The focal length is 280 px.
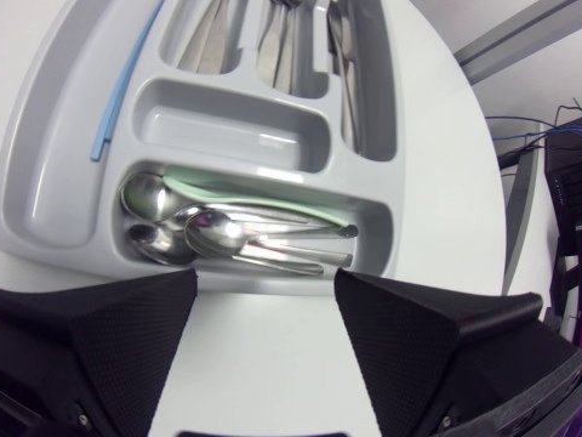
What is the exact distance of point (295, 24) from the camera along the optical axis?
0.23m

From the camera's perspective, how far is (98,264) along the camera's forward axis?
0.405ft

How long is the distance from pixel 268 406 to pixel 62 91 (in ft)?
0.96

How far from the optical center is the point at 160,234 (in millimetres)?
150

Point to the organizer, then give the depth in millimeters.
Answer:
(51, 182), 137 millimeters

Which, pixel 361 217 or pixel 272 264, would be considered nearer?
pixel 272 264

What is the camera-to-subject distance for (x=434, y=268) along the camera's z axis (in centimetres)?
26.7

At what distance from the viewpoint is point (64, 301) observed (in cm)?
4.3

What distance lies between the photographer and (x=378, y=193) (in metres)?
0.19

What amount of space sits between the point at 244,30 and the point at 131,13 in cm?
11.4

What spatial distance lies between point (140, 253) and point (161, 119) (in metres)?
0.09

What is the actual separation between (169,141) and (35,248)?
0.11 metres

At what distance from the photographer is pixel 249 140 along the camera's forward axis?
7.43 inches

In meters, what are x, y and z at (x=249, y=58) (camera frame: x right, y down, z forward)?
(-0.026, -0.104, 0.157)

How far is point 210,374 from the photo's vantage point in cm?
16.9

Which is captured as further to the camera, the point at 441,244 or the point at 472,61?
the point at 472,61

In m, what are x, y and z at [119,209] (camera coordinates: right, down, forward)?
(-0.096, -0.004, 0.133)
